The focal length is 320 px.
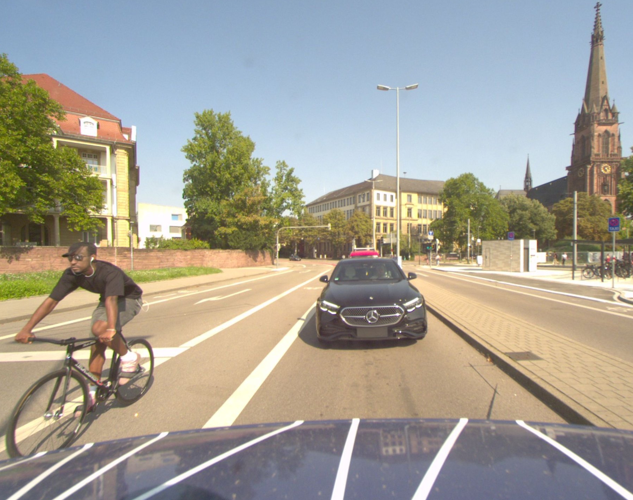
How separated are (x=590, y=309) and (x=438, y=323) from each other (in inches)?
222

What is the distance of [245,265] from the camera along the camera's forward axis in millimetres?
42733

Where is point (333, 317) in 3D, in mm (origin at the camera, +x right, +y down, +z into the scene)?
(293, 1068, 4993)

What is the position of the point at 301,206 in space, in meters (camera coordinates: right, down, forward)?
(-1.84, -6.05, 45.56)

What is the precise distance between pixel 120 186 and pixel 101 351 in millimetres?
46682

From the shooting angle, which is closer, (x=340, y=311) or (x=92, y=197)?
(x=340, y=311)

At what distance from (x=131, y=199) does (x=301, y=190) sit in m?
26.7

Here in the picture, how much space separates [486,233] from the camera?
6633cm

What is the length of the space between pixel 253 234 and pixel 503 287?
33.2 m

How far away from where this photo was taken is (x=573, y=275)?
21.7m

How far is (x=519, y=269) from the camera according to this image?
25008 millimetres

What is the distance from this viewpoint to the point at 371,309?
199 inches

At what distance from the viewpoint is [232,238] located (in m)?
42.4

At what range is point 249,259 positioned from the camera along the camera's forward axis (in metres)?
43.8

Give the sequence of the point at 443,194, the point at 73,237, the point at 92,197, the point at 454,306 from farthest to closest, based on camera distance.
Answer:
1. the point at 443,194
2. the point at 73,237
3. the point at 92,197
4. the point at 454,306

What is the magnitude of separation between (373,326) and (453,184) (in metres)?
76.1

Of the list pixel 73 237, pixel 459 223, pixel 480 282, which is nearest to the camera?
pixel 480 282

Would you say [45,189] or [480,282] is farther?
[45,189]

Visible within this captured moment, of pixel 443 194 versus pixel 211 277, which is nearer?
pixel 211 277

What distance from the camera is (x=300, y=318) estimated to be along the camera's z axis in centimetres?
875

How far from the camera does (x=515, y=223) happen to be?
224ft

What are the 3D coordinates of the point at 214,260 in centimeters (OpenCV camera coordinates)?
(-1142, 130, 3849)

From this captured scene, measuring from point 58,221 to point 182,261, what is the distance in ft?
47.0
